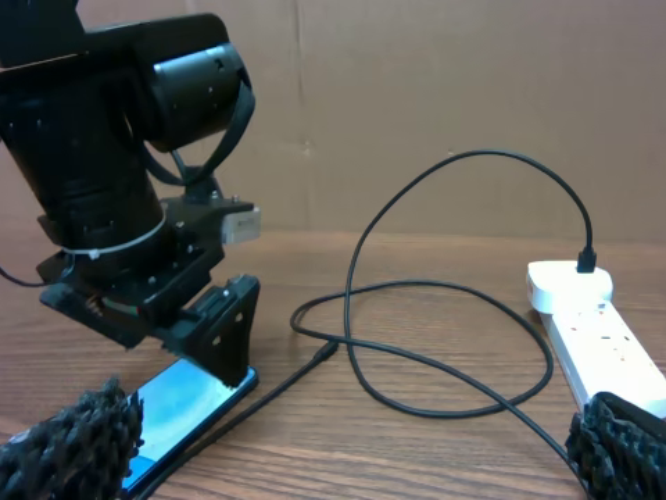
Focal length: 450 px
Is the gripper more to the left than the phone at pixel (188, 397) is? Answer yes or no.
No

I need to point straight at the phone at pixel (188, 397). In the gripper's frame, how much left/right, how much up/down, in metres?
Left by 0.137 metres, down by 0.172 metres.

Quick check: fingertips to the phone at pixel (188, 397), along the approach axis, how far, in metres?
Approx. 0.188 metres.

